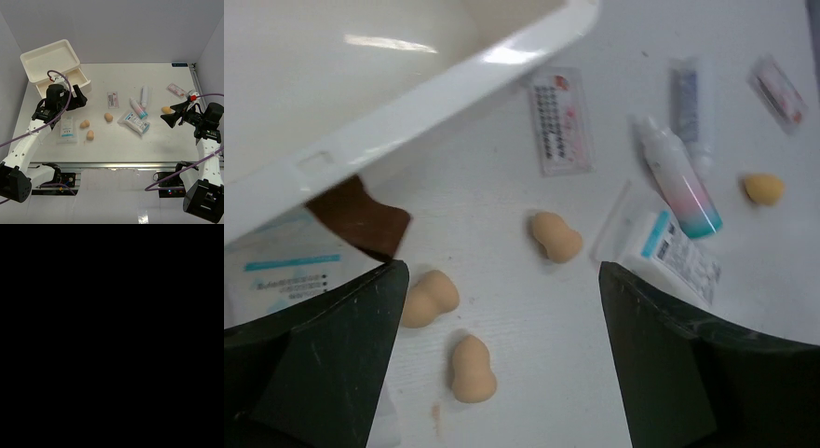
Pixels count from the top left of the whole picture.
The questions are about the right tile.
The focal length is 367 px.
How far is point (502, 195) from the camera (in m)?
0.371
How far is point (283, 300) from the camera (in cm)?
25.2
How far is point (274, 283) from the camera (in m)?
0.253
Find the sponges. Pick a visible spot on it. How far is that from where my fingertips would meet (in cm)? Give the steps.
Where the fingertips would meet: pixel (502, 269), depth ≈ 14.9 cm
Sponges: pixel (473, 369), depth ≈ 31.3 cm
Forward = object depth - fingertip depth = 31.3 - 14.9 = 16.4 cm
Right of the fingertips ≈ -3.1 cm
Down from the fingertips ≈ 10.5 cm
Total distance = √(forward² + right² + down²) = √(16.4² + (-3.1)² + 10.5²) = 19.7 cm
